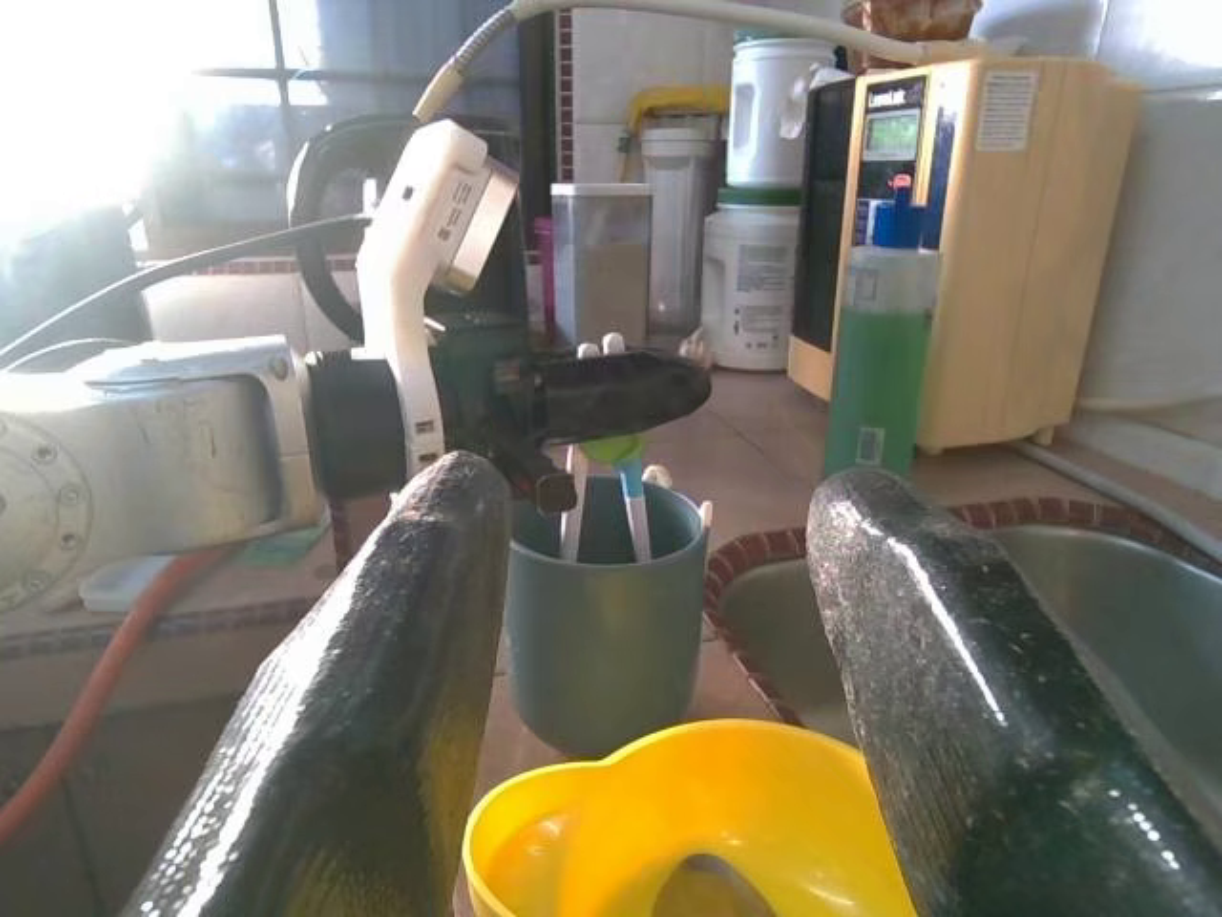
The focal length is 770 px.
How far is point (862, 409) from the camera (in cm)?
51.0
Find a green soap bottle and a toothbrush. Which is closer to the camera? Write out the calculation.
Green soap bottle: at (892, 276), depth ≈ 48.2 cm
Toothbrush: at (566, 526), depth ≈ 29.8 cm
Comparison: 29.8 < 48.2
Closer to the camera: toothbrush
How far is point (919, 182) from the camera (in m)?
0.55
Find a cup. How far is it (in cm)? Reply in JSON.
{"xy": [604, 625], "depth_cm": 27.2}
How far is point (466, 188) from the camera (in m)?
0.23
